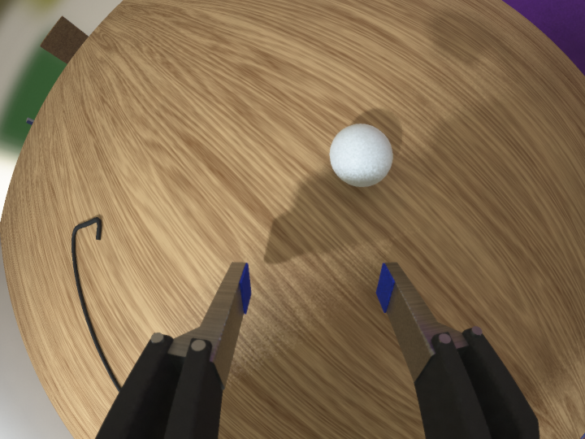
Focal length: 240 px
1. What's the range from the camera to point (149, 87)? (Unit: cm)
18.5
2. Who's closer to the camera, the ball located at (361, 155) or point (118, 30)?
ball located at (361, 155)
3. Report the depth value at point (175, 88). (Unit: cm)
17.5
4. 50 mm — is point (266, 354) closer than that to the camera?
no
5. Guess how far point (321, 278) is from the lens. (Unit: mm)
132
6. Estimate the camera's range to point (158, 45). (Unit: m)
0.196
